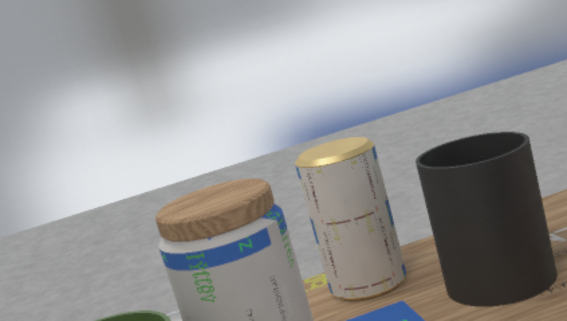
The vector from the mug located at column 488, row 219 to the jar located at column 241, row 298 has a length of 18.7cm.
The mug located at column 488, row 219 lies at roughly 54.9cm from the camera.
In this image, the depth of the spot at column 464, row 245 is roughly 56.2cm.
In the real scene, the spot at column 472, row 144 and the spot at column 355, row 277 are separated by 13.9cm, point to point.
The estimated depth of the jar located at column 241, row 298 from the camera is 47.9cm.
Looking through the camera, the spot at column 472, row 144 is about 61.8cm away.
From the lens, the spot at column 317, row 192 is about 62.1cm away.
